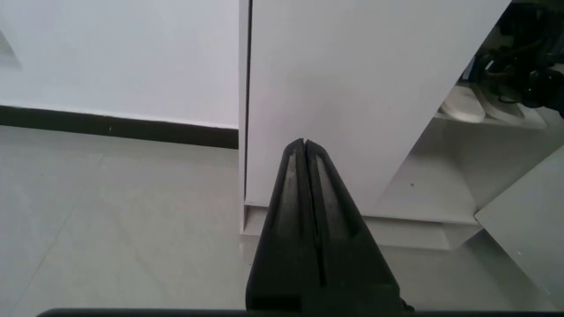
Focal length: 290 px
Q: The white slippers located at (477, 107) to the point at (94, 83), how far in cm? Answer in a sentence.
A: The distance is about 54.0 centimeters.
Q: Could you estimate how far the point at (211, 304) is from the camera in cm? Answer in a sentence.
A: It's roughly 39.8 centimeters from the lens.
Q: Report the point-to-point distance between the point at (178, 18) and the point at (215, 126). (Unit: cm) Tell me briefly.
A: ~18.7 centimeters
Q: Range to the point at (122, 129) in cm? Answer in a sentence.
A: The depth is 52.2 centimeters.
